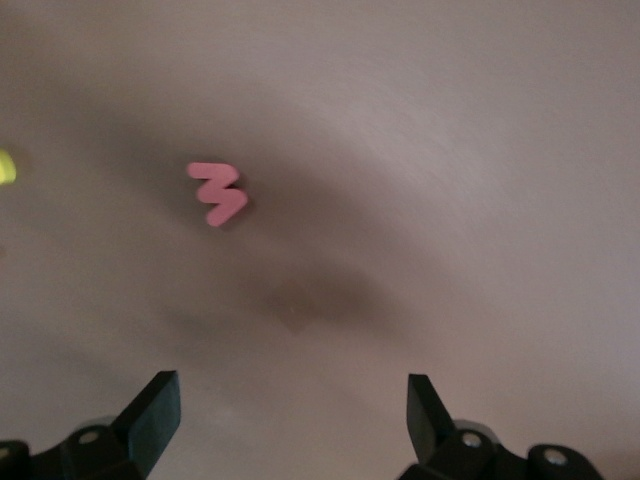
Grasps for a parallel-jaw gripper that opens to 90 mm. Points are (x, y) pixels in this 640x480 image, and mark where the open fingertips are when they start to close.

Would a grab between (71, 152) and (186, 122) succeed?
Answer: No

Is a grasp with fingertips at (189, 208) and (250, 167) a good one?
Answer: Yes

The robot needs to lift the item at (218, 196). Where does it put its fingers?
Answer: [[183, 202], [262, 178]]

